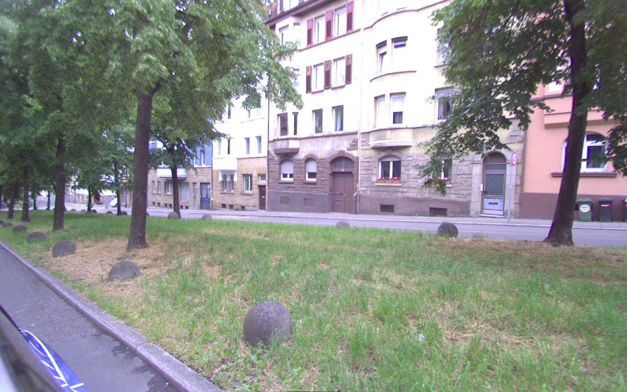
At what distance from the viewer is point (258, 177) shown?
28.0 metres

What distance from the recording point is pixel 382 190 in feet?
65.4

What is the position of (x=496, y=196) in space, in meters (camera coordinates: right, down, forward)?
(9.29, 0.09, 16.08)

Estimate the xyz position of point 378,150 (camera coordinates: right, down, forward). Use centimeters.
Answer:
(430, -269, 2013)

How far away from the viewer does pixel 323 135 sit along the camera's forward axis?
2299 centimetres

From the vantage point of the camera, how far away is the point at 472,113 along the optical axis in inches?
228

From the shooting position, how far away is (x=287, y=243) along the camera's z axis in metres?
8.09

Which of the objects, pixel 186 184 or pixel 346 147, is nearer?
pixel 346 147

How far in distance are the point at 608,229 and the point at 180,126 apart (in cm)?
1413

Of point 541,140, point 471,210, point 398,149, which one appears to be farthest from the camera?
point 398,149

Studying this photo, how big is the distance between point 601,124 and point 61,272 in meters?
18.6

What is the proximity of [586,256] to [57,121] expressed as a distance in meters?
12.7

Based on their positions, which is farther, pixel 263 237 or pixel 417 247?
pixel 263 237

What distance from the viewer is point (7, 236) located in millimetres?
13579

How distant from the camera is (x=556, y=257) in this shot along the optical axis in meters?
5.47

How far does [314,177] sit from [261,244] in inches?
647

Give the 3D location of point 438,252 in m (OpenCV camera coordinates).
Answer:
(2.40, 1.03, 6.00)

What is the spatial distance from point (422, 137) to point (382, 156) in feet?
8.61

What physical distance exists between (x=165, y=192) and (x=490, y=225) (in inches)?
1444

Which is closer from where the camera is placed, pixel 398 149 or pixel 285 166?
pixel 398 149

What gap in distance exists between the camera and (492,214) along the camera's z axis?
16190mm

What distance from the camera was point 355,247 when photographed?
7046 millimetres

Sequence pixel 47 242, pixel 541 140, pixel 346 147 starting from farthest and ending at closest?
pixel 346 147
pixel 541 140
pixel 47 242
